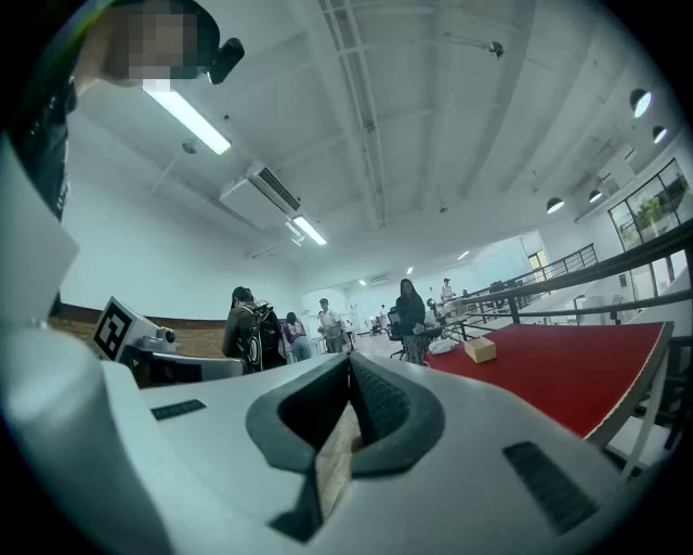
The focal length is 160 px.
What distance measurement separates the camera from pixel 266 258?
3.909 m

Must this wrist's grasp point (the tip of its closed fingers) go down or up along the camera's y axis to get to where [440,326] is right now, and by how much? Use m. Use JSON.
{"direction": "down", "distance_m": 0.744}

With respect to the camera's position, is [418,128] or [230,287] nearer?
[418,128]

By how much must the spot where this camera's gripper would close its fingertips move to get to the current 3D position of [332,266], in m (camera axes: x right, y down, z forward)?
(-0.402, -0.250, 4.700)

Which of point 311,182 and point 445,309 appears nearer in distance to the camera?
point 445,309

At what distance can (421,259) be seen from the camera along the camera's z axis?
13.911 ft

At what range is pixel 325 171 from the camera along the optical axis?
99.72 inches

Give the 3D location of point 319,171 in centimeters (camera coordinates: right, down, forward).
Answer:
(-45.7, -172.8, 250.1)

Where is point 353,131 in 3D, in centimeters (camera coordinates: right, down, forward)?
(9.4, -193.7, 181.6)

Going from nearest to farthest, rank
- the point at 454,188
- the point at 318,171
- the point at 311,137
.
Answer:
the point at 311,137
the point at 318,171
the point at 454,188

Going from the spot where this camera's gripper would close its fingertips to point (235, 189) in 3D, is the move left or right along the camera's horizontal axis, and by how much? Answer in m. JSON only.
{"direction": "left", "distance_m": 1.367}

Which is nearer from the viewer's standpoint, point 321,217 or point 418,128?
point 418,128

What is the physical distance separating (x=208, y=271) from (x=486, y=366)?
3.593 m

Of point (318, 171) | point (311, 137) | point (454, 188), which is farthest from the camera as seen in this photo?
point (454, 188)

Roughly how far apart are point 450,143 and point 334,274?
4.243 m

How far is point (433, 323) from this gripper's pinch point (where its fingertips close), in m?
2.706

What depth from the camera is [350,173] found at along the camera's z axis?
2.685 m

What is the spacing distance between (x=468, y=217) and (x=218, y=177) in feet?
19.390

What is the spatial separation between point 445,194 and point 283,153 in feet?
13.204

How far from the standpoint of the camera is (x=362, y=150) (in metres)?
2.140

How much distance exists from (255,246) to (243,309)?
2825mm

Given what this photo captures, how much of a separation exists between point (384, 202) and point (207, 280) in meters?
3.882

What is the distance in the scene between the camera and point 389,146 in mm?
2316

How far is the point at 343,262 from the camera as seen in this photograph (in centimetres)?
474.1

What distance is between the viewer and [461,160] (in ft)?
8.734

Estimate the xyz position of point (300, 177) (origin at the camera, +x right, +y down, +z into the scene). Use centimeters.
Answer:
(-79.0, -163.4, 249.1)

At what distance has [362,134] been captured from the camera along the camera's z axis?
1865 mm
